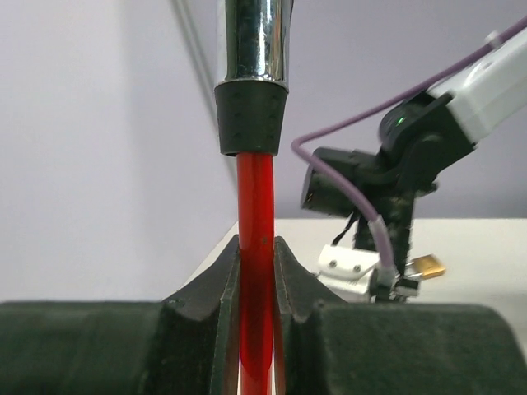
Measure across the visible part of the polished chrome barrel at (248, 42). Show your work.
True span ≈ 2.2 cm
Endpoints: (218, 41), (288, 44)
Span in the image = √((288 - 218)² + (44 - 41)²) = 70 px
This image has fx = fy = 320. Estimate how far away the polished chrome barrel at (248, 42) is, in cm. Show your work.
Depth = focal length · true span / span in the image = 320 · 2.2 / 70 = 10.1 cm
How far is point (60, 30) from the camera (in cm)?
51.6
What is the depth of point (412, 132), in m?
0.289
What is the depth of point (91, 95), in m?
0.559
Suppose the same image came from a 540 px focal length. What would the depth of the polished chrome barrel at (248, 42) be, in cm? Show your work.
Depth = focal length · true span / span in the image = 540 · 2.2 / 70 = 17.0 cm
